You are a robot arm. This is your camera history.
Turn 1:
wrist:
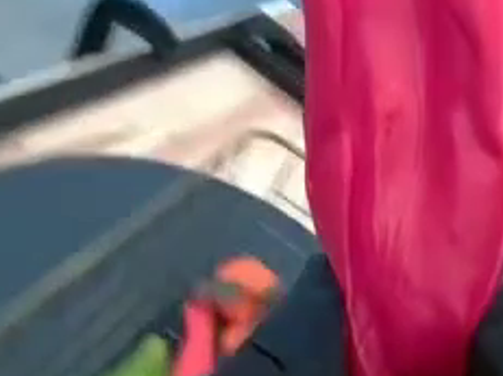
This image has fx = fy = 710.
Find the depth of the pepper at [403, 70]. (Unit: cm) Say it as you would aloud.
eight centimetres

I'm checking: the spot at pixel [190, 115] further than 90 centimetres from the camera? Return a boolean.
false

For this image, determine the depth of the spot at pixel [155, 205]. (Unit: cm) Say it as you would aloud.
fifty-six centimetres

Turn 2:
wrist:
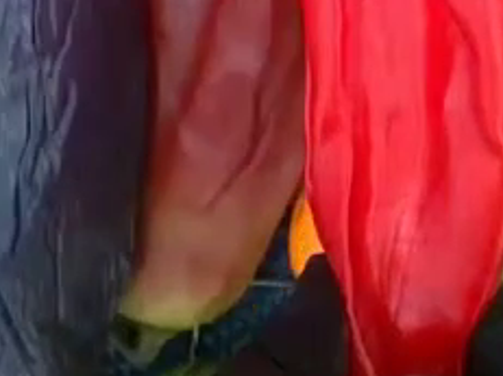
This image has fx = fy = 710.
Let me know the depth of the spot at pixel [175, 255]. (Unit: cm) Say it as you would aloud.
fourteen centimetres

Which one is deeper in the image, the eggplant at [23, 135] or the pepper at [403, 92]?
the eggplant

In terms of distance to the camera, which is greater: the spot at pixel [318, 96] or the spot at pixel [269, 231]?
the spot at pixel [269, 231]

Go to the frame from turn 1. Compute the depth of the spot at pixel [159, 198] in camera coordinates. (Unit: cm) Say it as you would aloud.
fifty-seven centimetres

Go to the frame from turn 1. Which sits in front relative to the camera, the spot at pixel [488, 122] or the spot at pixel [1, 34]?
the spot at pixel [488, 122]

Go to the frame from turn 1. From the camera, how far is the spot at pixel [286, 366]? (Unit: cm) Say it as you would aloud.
seven centimetres

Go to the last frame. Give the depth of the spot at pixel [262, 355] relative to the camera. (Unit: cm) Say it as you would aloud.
seven centimetres

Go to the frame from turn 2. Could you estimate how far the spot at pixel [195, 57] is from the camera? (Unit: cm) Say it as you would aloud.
thirteen centimetres

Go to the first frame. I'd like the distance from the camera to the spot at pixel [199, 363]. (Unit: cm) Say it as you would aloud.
forty-four centimetres

